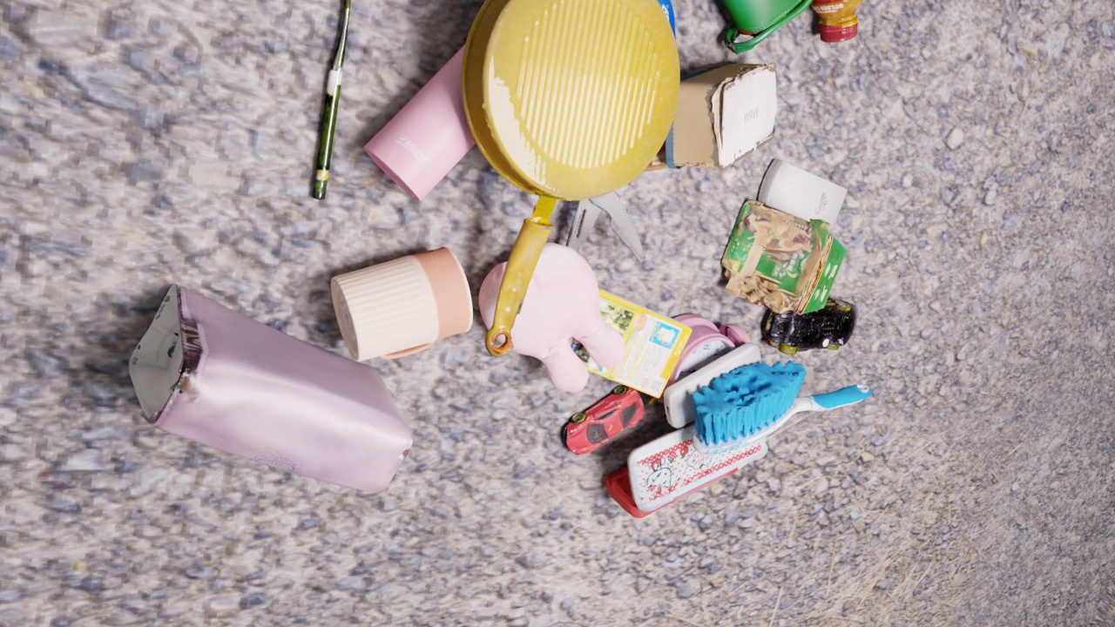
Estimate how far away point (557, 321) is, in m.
0.788
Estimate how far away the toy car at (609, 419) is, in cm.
94.0
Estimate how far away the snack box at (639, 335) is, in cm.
87.5
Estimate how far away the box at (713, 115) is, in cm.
80.1
